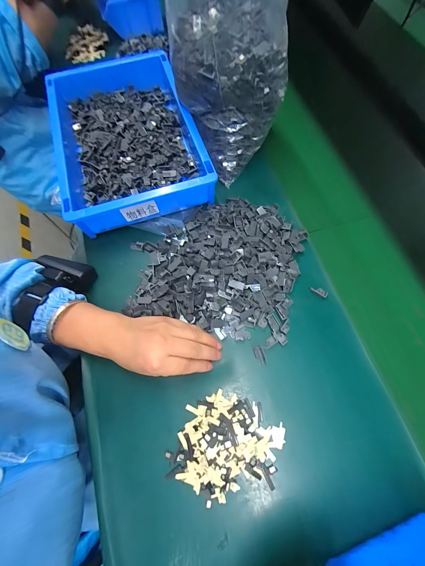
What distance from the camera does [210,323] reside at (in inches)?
11.97

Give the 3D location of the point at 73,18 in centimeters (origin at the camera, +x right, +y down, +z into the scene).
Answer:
(-31.7, -60.5, 52.4)

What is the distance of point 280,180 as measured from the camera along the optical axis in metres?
0.69

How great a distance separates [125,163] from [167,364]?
32.1 centimetres

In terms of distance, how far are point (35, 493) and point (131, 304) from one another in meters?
0.20

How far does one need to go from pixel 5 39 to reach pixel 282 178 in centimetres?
67.0

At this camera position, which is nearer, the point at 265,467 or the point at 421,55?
the point at 265,467

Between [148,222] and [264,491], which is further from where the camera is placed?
[148,222]

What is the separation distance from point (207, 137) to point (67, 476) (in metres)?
0.45

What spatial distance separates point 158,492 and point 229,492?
0.08 meters

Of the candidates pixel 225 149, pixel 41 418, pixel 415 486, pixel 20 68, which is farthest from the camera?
pixel 20 68

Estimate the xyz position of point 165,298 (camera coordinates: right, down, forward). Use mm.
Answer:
(-63, 21, 308)

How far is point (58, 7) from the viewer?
0.50m

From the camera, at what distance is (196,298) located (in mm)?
308

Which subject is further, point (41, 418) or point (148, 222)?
point (148, 222)

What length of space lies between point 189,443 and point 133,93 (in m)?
0.57

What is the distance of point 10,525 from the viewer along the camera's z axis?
0.550ft

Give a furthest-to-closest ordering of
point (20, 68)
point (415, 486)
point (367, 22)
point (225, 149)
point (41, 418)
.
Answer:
point (367, 22)
point (20, 68)
point (225, 149)
point (415, 486)
point (41, 418)

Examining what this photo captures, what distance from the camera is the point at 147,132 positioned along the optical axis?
390mm

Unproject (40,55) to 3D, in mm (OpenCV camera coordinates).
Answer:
(-343, -453, 457)

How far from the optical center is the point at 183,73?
0.956 feet

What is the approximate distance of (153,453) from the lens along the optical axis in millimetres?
265

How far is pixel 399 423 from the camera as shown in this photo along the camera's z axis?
0.27 meters
